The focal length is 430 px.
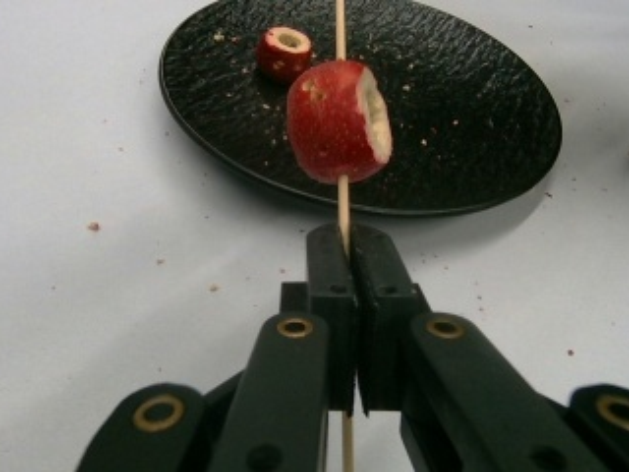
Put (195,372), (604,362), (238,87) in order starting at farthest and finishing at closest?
(238,87) > (604,362) > (195,372)

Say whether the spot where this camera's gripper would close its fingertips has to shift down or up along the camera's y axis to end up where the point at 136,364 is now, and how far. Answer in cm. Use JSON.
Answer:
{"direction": "down", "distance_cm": 3.4}

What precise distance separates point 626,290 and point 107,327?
20.7 cm

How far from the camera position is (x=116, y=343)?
0.459 feet

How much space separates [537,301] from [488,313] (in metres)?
0.023

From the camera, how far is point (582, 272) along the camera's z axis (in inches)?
7.38

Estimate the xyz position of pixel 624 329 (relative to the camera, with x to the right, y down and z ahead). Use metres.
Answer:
(0.122, 0.037, 0.171)

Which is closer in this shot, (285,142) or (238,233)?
(238,233)

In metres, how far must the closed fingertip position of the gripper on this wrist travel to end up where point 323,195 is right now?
0.055

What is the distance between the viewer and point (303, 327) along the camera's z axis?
72 mm

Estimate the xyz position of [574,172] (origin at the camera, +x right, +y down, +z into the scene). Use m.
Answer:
(0.140, -0.035, 0.233)

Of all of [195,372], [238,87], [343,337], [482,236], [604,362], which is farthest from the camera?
[238,87]

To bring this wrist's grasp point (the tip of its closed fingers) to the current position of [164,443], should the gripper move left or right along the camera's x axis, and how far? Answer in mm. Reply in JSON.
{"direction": "left", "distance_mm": 24}

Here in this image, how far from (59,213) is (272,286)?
0.304ft

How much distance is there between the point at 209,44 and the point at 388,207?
0.145 meters

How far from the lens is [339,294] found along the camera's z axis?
77mm

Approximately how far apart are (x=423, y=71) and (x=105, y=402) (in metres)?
0.239

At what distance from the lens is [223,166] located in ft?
0.655

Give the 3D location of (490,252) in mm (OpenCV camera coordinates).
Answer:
(76, 7, 188)

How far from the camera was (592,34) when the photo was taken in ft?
1.166

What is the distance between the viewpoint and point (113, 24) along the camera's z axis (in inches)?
10.56

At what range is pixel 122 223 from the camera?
0.561ft

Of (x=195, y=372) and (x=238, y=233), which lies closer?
(x=195, y=372)

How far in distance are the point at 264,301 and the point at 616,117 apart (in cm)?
26.2

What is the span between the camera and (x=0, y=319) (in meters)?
0.139

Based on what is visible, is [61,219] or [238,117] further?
[238,117]

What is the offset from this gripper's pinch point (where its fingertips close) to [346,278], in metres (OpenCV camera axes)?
(0.000, 0.001, -0.032)
